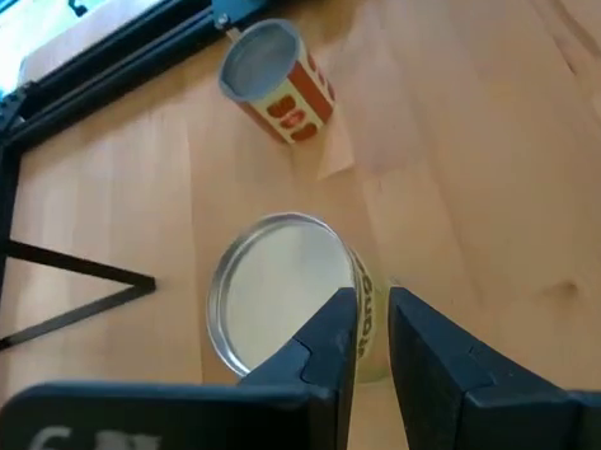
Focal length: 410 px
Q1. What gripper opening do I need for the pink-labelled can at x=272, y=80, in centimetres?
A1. 5.7 centimetres

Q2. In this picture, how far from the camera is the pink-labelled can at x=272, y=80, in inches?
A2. 10.6 inches

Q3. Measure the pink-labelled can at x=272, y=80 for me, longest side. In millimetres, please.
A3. 85 millimetres

